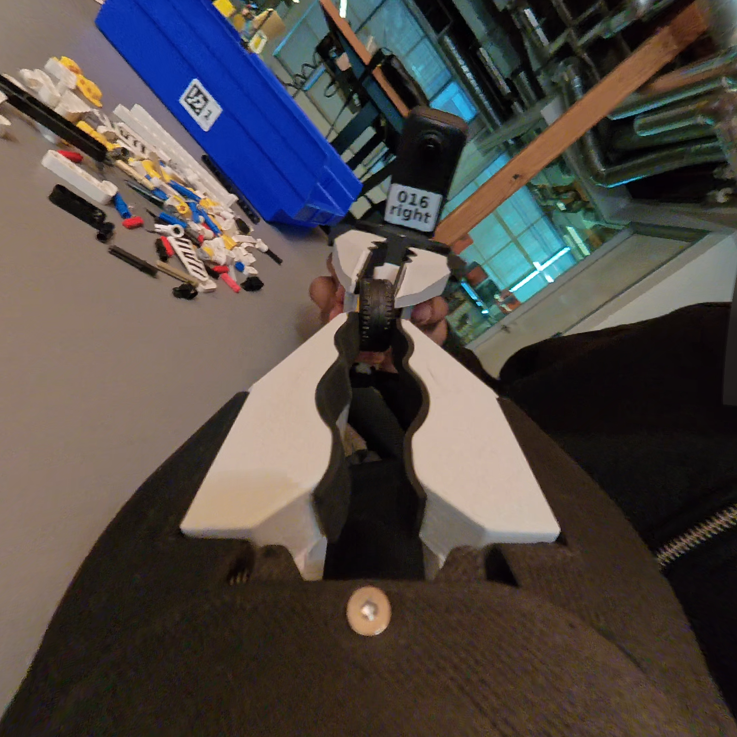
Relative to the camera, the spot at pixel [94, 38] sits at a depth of 36.4 centimetres.
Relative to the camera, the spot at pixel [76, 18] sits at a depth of 35.9 centimetres.
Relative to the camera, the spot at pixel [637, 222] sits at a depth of 339.8 centimetres.
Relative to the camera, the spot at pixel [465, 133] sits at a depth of 24.5 centimetres.
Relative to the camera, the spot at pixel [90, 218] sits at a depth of 19.2 centimetres.
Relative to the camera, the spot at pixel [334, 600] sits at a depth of 5.2 centimetres.
